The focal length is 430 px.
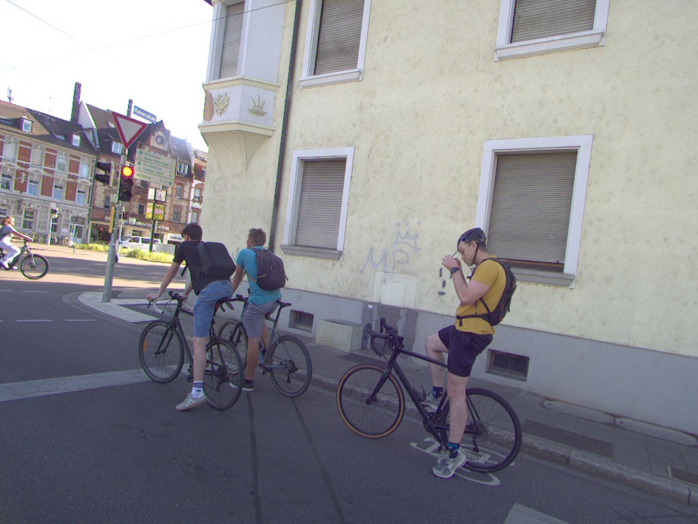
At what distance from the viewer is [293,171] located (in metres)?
8.96

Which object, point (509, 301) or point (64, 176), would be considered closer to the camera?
point (509, 301)

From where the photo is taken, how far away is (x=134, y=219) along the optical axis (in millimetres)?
58742

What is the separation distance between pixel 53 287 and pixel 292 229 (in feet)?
24.7

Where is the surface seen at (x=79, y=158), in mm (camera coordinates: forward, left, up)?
(54635, 33049, 12144)

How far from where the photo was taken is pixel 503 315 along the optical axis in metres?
3.42

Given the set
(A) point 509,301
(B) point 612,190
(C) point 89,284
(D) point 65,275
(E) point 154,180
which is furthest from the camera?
(D) point 65,275

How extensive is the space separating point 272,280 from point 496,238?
371 cm

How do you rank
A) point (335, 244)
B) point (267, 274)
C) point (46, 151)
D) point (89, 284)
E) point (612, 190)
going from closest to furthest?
point (267, 274), point (612, 190), point (335, 244), point (89, 284), point (46, 151)

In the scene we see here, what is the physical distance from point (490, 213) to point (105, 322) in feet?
23.8

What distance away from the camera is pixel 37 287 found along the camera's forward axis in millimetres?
11767

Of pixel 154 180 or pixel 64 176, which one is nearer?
pixel 154 180

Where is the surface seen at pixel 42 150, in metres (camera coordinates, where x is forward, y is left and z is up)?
(51.55, 35.21, 12.29)

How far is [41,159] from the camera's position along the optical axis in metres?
51.6

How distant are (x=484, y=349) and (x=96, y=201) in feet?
208

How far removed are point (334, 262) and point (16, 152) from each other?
56339mm

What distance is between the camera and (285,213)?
9028mm

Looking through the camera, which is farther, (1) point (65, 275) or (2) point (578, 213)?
(1) point (65, 275)

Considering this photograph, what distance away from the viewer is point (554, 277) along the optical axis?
5975 mm

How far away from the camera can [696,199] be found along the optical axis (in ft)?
17.2

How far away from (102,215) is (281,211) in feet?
188

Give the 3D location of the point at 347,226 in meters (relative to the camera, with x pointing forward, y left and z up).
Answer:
(8.15, 0.03, 0.64)

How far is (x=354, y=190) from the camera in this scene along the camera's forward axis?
8.11 meters
